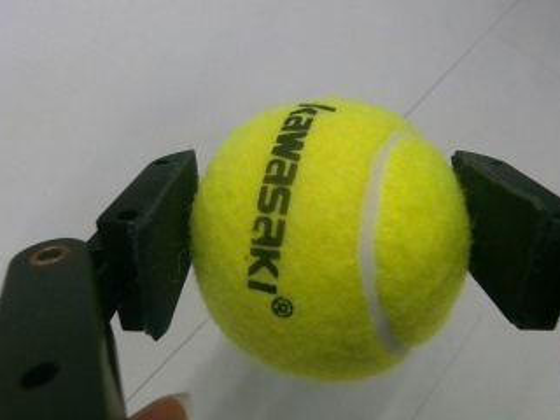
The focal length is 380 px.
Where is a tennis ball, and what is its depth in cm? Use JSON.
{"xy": [331, 223], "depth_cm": 7.6}
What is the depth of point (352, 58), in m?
0.232
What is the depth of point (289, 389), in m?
0.159
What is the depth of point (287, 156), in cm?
8.1
